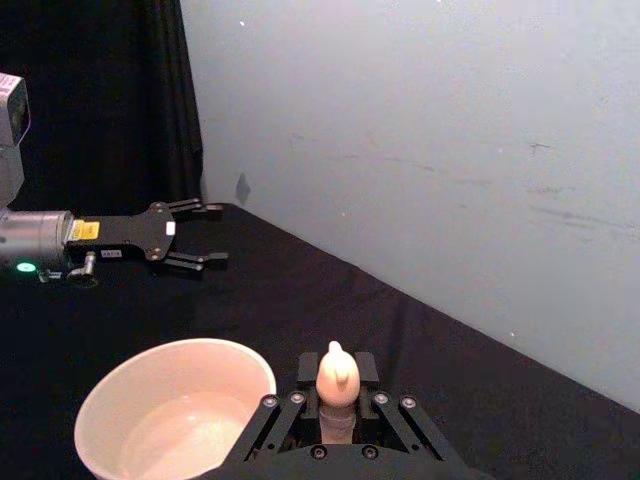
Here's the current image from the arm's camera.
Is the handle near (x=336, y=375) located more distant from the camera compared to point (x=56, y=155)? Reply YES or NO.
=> NO
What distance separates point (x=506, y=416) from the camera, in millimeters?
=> around 347 millimeters
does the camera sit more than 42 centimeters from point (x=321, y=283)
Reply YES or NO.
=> YES
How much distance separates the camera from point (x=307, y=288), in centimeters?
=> around 56.1 centimeters
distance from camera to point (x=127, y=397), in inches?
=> around 11.8 inches
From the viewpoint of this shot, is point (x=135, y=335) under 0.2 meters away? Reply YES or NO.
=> NO
